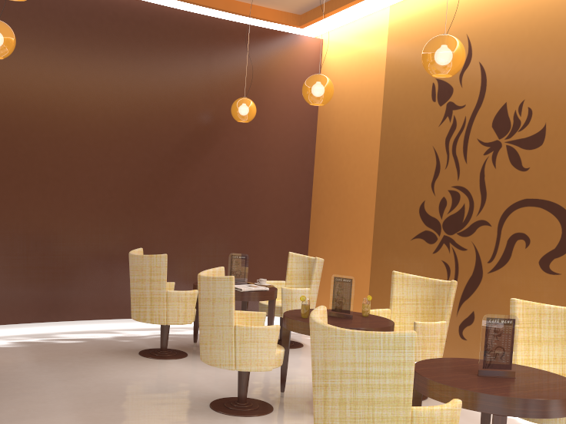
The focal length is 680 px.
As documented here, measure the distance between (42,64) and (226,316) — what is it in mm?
3998

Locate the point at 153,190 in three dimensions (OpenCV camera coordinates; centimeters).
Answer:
(-153, -25, 805)

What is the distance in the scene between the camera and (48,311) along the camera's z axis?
24.1 feet

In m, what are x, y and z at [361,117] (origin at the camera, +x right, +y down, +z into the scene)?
(0.92, -1.12, 8.13)

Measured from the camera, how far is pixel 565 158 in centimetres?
540

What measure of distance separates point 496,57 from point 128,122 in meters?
4.07

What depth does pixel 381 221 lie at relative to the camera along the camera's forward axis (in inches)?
299

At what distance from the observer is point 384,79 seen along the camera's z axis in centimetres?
774

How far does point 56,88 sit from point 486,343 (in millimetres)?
5467

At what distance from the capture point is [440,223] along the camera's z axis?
22.0 feet

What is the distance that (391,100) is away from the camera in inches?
299

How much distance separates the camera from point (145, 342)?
7.13 m

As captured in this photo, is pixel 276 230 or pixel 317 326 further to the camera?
pixel 276 230

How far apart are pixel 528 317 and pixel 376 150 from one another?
358 centimetres

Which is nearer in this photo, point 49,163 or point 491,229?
point 491,229

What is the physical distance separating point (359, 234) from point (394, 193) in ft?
2.66

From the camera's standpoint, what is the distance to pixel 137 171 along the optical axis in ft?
26.0

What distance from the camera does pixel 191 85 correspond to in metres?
8.26

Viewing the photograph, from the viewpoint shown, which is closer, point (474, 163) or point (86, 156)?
point (474, 163)

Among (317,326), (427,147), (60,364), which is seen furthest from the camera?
(427,147)

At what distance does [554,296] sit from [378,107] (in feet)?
10.6

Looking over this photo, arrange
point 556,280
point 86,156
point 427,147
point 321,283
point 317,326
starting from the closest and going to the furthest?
point 317,326 < point 556,280 < point 427,147 < point 86,156 < point 321,283

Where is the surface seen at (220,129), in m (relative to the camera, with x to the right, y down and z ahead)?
(-0.78, -1.02, 8.47)
